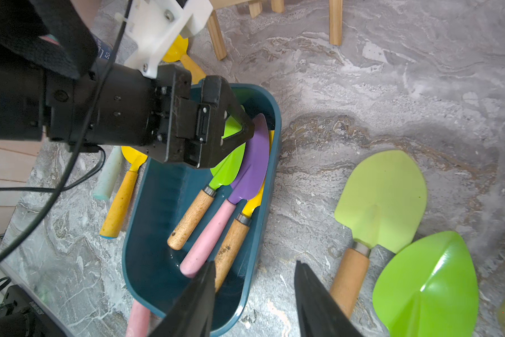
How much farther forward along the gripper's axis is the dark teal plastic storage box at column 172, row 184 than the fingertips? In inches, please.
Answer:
6.7
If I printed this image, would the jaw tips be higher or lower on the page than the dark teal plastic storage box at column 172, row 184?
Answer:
lower
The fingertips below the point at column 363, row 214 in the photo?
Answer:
yes
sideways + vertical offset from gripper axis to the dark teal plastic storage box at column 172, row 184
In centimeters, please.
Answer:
left by 12.4, down by 5.9
